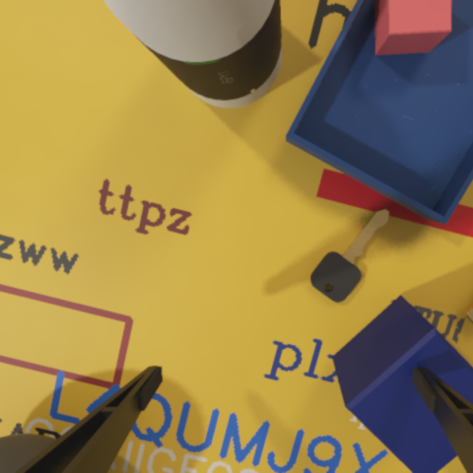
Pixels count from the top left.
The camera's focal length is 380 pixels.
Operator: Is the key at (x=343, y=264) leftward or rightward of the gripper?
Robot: right
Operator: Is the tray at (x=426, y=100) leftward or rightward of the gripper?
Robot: right
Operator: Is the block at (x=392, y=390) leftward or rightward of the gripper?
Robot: right
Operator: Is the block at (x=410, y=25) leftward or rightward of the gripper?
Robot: right
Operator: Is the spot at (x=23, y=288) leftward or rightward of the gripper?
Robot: left
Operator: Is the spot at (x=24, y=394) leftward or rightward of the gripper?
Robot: left
